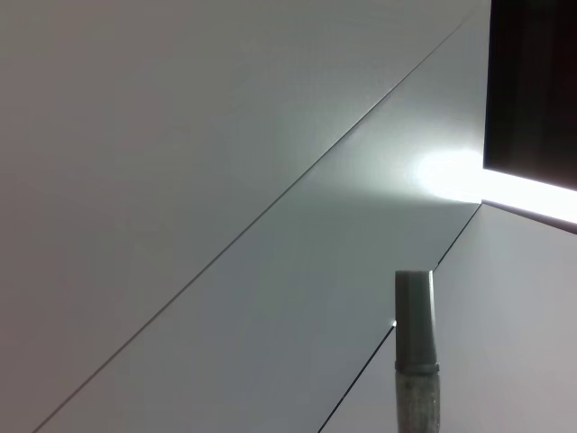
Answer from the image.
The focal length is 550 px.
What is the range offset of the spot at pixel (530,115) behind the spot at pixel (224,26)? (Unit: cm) Estimated 274.3 centimetres.
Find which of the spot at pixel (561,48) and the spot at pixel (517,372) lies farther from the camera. My answer is the spot at pixel (561,48).
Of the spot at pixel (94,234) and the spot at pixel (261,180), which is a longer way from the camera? Probably the spot at pixel (261,180).
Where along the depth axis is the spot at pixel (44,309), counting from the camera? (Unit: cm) About 37.3 centimetres from the camera.
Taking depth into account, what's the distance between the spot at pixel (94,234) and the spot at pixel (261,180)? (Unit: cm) Estimated: 17.8 centimetres.
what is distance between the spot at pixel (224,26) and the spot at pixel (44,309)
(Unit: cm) Approximately 24.5 centimetres.
